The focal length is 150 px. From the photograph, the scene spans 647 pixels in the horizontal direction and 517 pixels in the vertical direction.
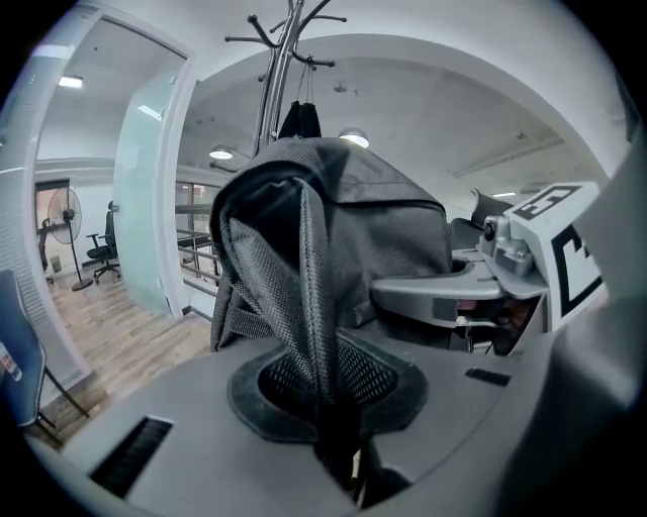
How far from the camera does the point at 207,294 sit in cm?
118.8

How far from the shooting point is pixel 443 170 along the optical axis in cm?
401.6

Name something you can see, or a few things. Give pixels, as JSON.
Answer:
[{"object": "glass partition", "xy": [142, 202]}]

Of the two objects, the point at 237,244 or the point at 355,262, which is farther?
the point at 355,262

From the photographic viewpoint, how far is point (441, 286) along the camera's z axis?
0.081 metres

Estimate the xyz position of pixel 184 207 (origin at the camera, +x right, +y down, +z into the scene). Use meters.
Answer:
(-1.166, -0.396, 1.010)

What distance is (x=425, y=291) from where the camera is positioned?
84 millimetres

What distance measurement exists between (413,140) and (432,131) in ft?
1.840

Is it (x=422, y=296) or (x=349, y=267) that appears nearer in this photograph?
(x=422, y=296)

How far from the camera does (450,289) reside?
7.5 centimetres

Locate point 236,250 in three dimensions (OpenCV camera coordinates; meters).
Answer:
(-0.059, -0.002, 0.097)

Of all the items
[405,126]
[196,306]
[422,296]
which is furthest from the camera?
[405,126]

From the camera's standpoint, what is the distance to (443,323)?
78mm

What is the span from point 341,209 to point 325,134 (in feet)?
14.015

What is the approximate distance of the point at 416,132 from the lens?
9.087ft

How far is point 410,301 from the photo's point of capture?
9.0cm

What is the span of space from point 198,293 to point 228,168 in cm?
144.4

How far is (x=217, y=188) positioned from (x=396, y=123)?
211.58 inches
